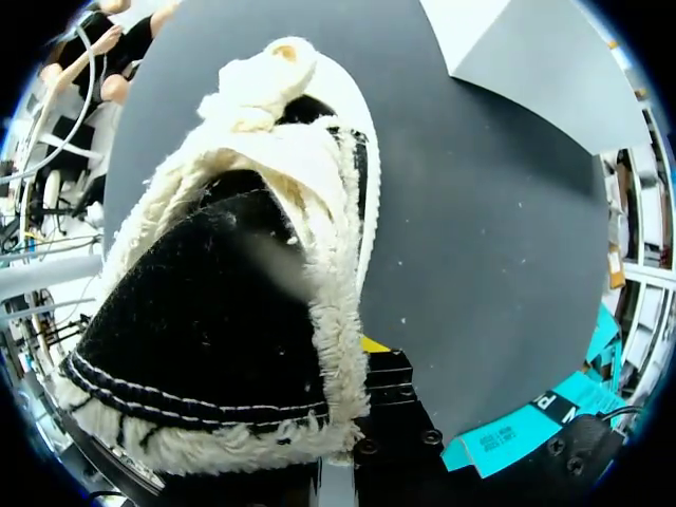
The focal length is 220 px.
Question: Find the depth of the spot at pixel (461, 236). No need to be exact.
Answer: about 6 in

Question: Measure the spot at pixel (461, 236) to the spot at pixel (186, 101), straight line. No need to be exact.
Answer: about 10 in

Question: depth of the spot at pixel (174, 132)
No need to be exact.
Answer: about 5 in

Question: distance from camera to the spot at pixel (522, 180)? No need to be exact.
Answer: about 5 in

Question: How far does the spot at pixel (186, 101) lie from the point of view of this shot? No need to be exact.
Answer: about 5 in

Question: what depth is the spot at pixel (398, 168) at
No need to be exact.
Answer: about 5 in

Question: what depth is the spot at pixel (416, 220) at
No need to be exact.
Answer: about 5 in

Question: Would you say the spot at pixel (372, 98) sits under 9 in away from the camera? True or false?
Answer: true

